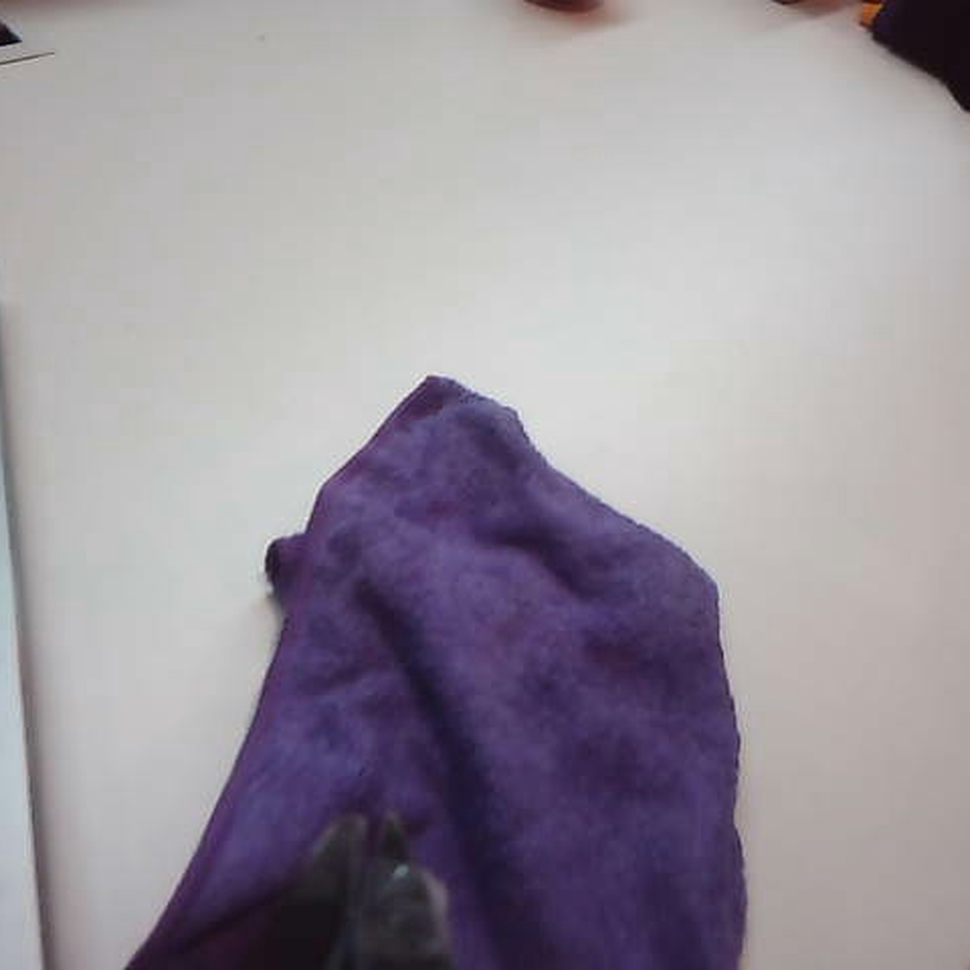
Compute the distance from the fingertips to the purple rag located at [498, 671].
15.4 centimeters away.
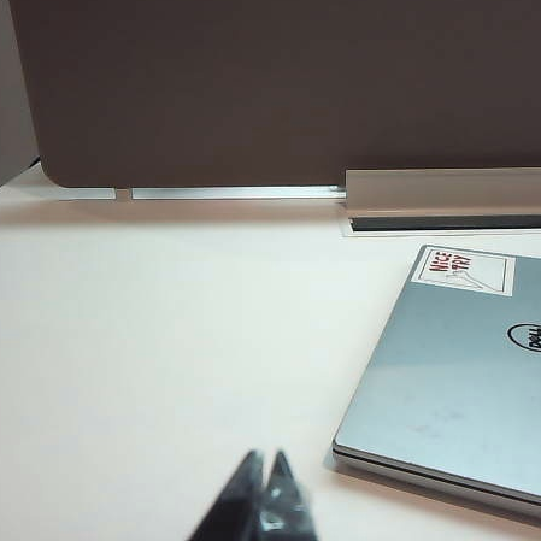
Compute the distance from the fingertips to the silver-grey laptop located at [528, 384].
32.2 centimeters away.
